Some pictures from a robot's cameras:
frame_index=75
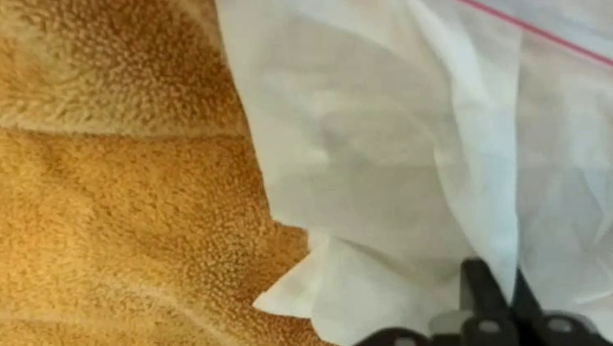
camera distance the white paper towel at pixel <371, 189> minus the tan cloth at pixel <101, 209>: -7.6 cm
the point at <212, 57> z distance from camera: 18.6 cm
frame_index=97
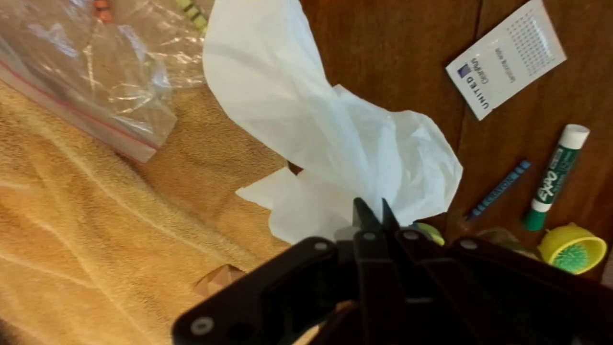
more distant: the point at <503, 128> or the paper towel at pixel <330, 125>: the point at <503, 128>
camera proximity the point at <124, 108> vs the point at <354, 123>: the point at <354, 123>
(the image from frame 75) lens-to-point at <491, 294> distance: 13.9 cm
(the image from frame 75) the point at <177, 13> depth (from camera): 17.5 cm
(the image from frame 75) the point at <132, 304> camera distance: 26.1 cm
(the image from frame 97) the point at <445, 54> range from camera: 28.2 cm
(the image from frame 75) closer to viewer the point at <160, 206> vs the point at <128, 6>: the point at <128, 6>
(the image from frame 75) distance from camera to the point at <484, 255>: 15.1 cm
